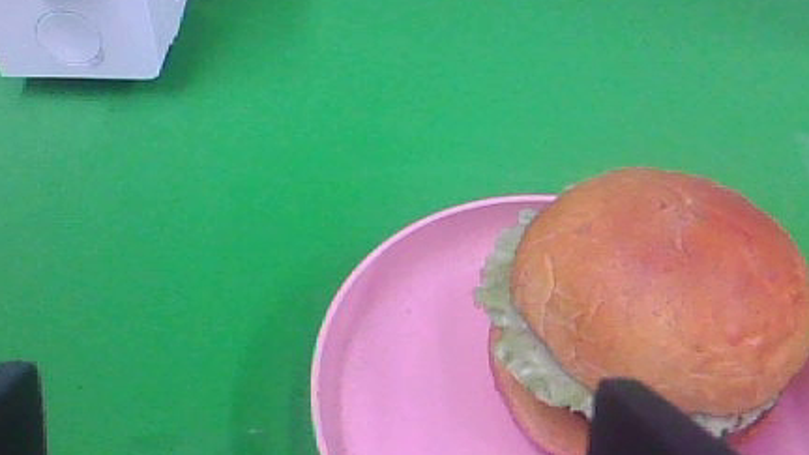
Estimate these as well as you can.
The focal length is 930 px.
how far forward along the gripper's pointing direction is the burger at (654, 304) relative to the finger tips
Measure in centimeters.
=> 18.7 cm
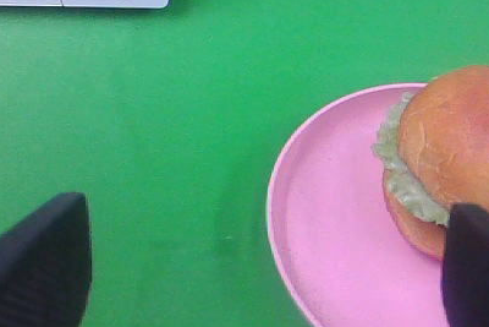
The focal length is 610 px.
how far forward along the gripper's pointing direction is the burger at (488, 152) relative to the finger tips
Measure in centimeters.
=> 18.8 cm
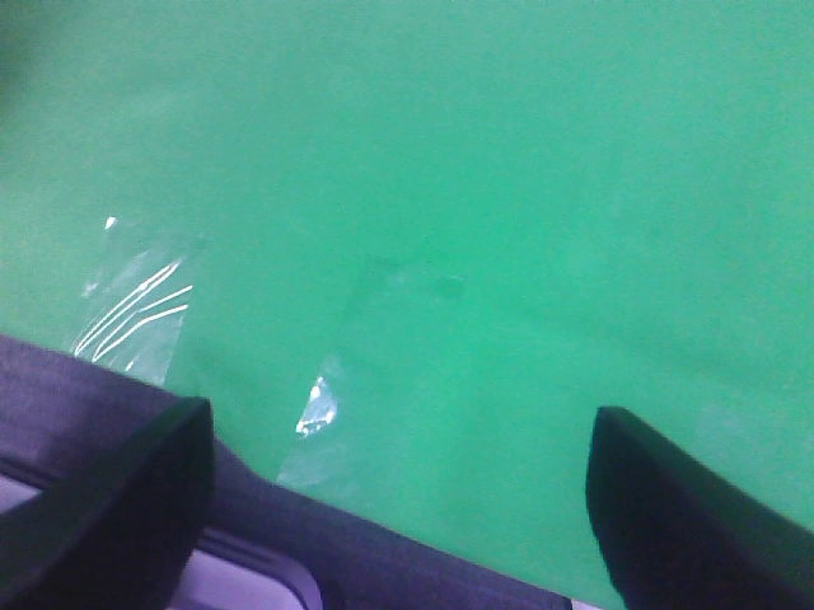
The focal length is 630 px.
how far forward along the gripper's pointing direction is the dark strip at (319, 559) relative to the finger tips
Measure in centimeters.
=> 15.4 cm
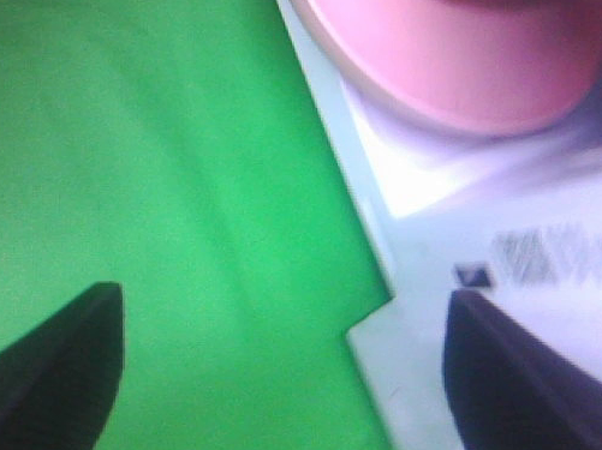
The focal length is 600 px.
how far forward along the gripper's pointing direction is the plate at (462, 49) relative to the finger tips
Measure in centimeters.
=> 20.3 cm
